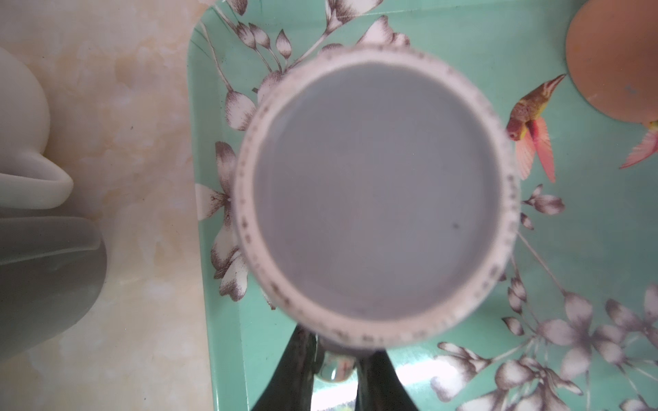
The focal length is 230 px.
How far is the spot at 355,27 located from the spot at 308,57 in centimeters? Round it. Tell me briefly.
Roughly 4 centimetres.

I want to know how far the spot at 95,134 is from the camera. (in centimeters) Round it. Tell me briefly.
Roughly 14 centimetres from the viewpoint.

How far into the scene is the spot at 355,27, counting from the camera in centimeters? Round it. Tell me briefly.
15 centimetres from the camera.

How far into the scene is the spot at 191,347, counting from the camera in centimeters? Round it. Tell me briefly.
14 centimetres from the camera.

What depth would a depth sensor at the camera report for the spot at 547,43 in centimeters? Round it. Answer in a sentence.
The camera is 15 centimetres from the spot at 547,43.

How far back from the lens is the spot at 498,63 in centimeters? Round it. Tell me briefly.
Looks like 15 centimetres.

